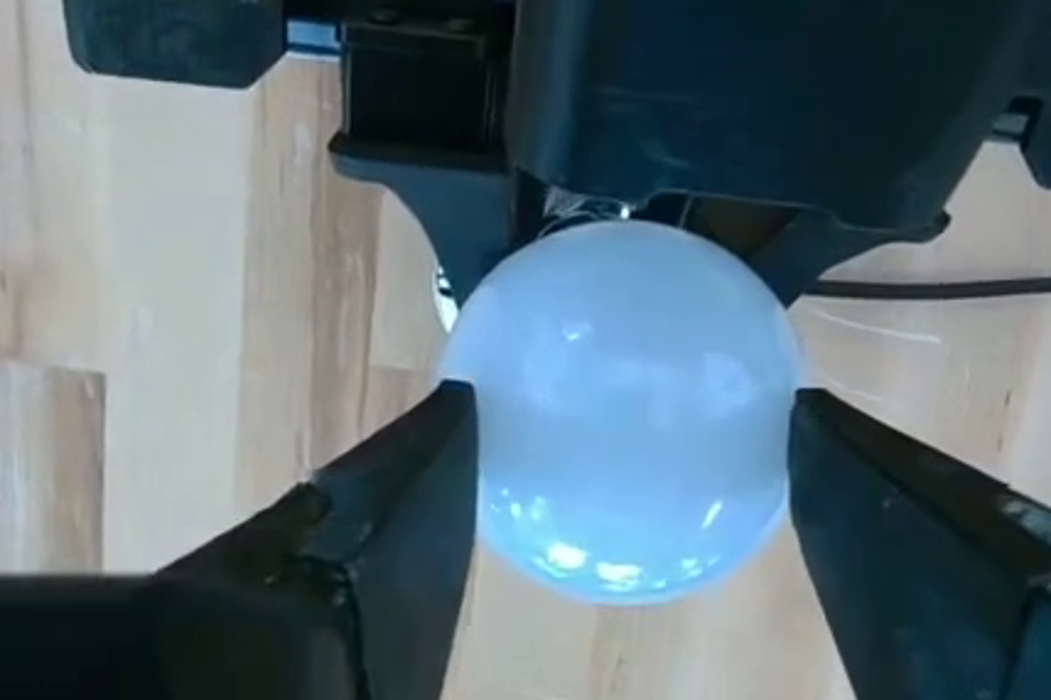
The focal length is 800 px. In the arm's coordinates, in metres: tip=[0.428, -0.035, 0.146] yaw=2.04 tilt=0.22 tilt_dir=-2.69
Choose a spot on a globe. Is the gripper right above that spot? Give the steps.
Globe: at (610, 431)
Where the gripper would land: (636, 419)
Gap right in the image ≈ -0.004 m
Gap up in the image ≈ 0.000 m
Image right, in the arm's axes = (cos(yaw), sin(yaw)) = (cos(2.04), sin(2.04)) = (-0.452, 0.892)
Image up, in the arm's axes = (-sin(yaw), cos(yaw)) = (-0.892, -0.452)
Move = gap right · image right + gap up · image up = -0.004 · (-0.452, 0.892) + 0.000 · (-0.892, -0.452) = (0.002, -0.004) m
Target = tip + move = (0.428, -0.035) + (0.002, -0.004) = (0.430, -0.039) m
Length of the move = √(0.002² + (-0.004)²) = 0.004 m
Lined up (within 0.02 m)? 0.004 < 0.02, so yes
